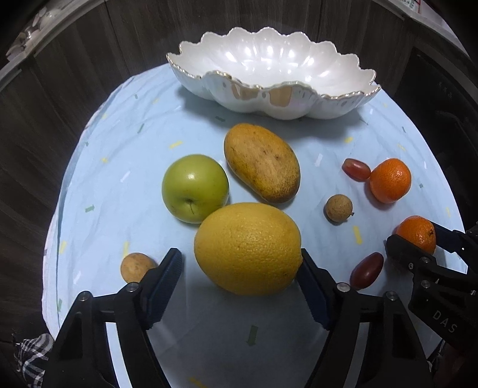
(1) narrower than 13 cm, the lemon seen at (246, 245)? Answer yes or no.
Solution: Yes.
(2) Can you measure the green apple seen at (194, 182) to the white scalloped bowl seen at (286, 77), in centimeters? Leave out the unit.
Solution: 24.6
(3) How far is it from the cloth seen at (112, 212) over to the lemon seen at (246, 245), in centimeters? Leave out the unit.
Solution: 13.5
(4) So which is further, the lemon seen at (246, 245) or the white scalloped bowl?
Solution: white scalloped bowl
